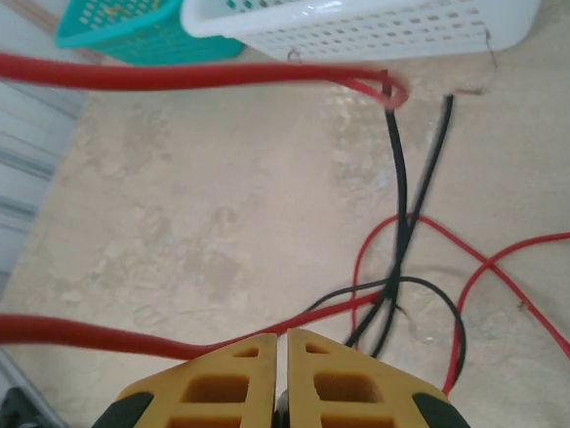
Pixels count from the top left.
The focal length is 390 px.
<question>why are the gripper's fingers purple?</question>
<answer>they're not purple, they're yellow</answer>
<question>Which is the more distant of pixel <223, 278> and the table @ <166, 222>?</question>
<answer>table @ <166, 222></answer>
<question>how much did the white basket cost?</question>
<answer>can't tell that from the photo</answer>
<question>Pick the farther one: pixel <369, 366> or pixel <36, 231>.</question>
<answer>pixel <36, 231></answer>
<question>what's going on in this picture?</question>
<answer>a yellow gripper is over a beige, mottled surface with red and black cords lying across it, and a white basket and a teal one sit at the top.</answer>
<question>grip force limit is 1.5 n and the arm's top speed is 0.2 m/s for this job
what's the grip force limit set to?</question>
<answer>1.5 n</answer>
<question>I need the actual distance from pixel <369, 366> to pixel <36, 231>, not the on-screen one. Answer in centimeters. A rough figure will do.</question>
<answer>63</answer>
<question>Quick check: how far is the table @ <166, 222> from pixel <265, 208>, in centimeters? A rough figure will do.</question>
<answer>13</answer>
